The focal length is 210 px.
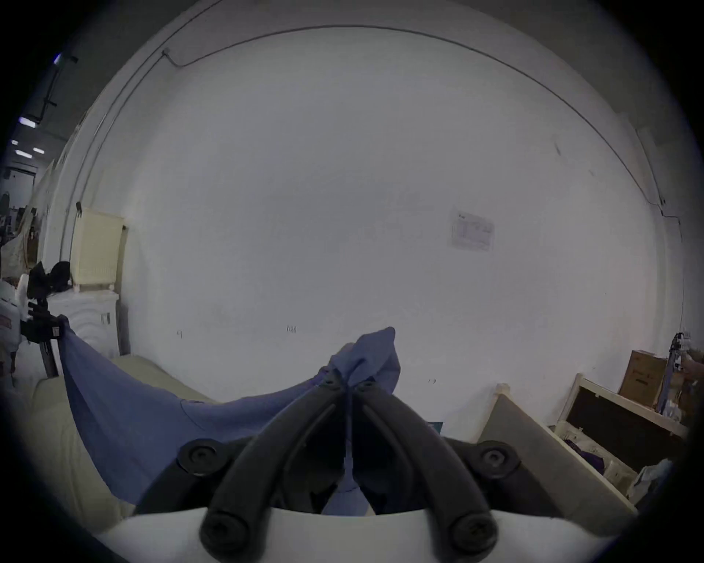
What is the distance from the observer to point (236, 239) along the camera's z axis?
80.9cm

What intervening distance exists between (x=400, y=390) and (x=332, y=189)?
871 millimetres

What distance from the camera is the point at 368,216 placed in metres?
0.782

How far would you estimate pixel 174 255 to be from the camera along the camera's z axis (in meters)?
0.830

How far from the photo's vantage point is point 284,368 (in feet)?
2.600

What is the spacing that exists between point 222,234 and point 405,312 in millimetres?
861

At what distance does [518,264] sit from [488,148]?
1.921 ft

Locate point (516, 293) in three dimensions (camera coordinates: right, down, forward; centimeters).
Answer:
(73.4, 5.1, 74.6)

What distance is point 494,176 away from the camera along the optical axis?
747 millimetres

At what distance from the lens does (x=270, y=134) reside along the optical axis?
803 mm

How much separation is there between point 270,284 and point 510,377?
1.172 metres

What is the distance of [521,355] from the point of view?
0.736m

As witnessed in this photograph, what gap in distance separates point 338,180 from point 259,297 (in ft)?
1.897

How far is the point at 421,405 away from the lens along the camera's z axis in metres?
0.768

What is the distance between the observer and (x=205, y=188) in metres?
0.821

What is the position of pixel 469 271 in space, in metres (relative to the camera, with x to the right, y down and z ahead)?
(0.477, -0.043, 0.762)

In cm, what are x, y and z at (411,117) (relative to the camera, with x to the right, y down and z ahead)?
(28.1, -78.3, 76.6)

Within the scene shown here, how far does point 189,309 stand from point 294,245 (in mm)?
647
